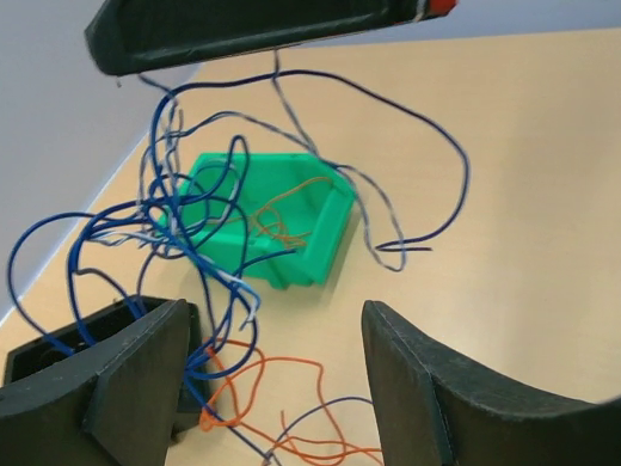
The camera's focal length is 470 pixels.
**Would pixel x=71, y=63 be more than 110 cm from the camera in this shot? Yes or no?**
No

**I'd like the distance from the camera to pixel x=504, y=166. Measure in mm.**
496

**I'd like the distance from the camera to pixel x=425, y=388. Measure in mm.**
83

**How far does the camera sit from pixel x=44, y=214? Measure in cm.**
62.1

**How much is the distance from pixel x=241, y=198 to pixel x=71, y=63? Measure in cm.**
31.6

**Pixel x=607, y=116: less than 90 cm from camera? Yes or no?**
Yes

